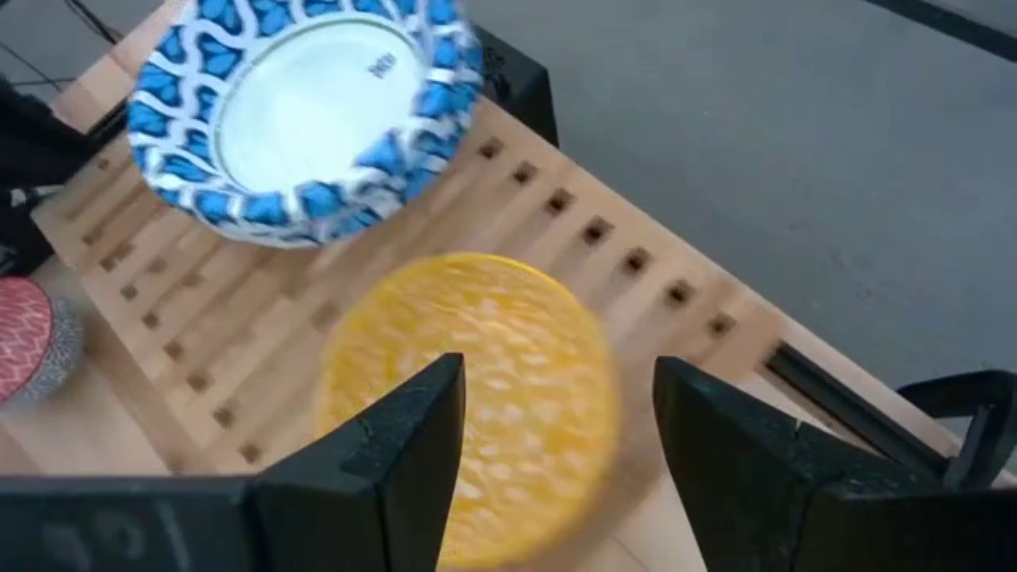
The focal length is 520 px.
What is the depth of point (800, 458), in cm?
6.4
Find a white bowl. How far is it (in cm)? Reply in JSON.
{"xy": [302, 118], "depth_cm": 28.9}
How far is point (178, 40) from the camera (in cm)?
28.3
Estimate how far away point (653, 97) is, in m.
1.341
